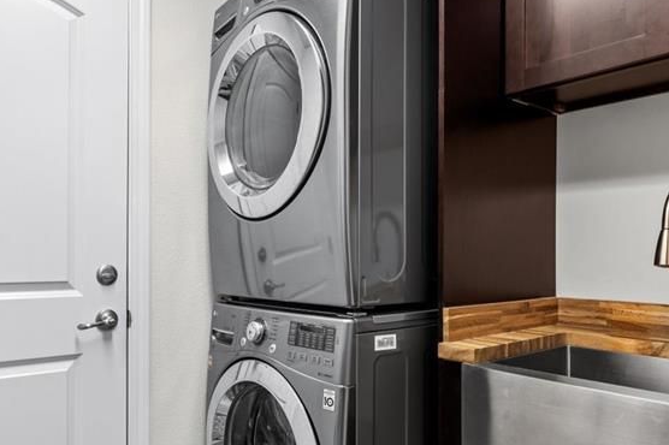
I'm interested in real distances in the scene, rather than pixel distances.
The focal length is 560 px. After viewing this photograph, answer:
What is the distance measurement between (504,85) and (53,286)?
1499mm

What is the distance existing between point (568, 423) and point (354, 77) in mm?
955

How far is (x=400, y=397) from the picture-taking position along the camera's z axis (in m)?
1.49

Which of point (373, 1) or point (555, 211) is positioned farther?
point (555, 211)

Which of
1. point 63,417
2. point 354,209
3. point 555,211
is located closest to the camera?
point 354,209

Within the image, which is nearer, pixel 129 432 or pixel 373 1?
pixel 373 1

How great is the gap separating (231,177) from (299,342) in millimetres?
609

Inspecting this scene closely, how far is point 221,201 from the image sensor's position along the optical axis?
6.02ft

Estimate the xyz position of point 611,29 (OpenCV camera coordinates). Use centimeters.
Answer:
(71, -49, 149)

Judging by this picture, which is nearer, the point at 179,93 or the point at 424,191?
the point at 424,191

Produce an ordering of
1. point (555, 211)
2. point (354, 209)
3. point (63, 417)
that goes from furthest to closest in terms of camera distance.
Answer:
point (555, 211), point (63, 417), point (354, 209)

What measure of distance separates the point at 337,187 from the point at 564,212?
0.96 meters

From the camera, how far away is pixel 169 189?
1.93 m

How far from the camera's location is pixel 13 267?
1.61 meters

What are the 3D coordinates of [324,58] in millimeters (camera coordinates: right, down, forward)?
(-28, -422, 1479)

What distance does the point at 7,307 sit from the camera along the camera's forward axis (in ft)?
5.22

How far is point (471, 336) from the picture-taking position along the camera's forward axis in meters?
1.58

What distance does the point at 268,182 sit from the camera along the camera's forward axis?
1.69 m

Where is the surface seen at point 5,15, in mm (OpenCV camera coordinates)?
(-952, -596, 1637)

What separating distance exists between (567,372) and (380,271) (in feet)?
2.50

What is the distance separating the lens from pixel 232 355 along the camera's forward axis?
172 cm

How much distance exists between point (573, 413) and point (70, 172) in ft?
5.07

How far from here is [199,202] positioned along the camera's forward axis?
200 centimetres
